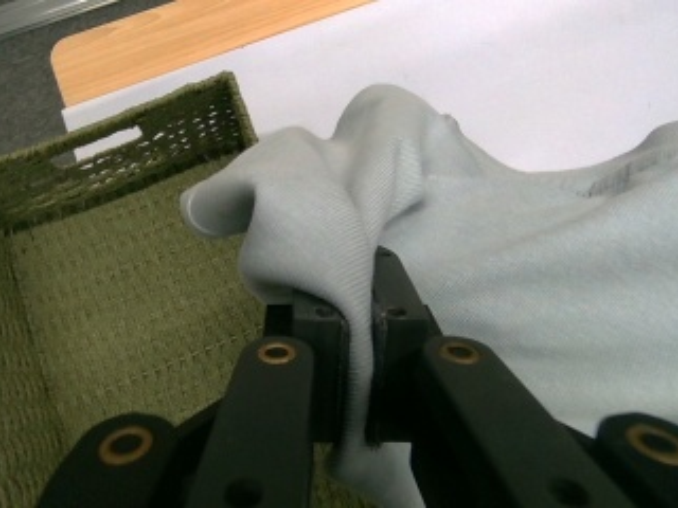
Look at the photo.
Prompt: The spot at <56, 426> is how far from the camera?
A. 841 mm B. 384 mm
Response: B

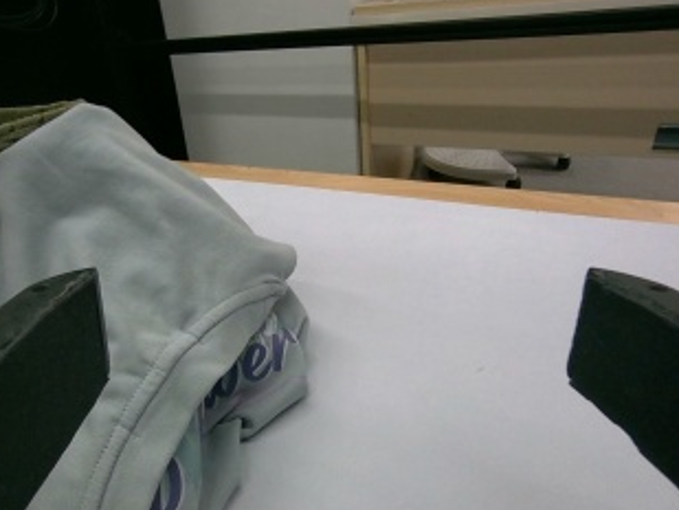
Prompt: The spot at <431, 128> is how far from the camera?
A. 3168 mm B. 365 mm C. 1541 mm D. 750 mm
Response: C

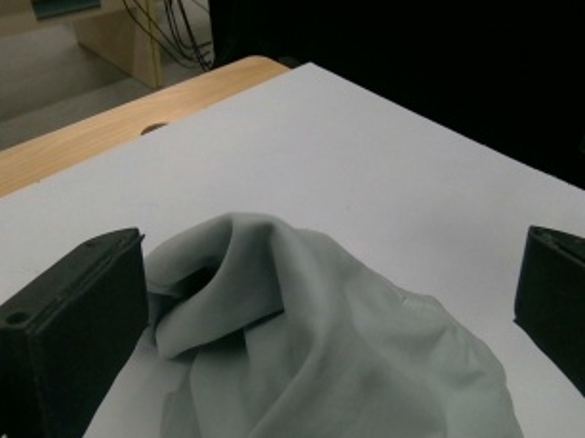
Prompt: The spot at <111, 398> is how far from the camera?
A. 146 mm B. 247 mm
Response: B

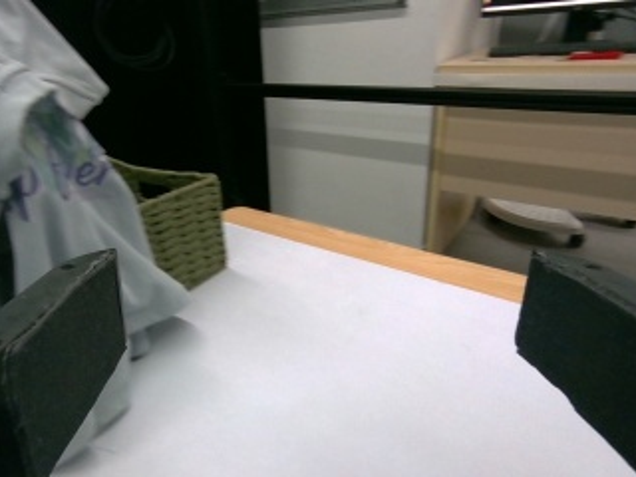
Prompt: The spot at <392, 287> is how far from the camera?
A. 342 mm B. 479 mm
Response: B

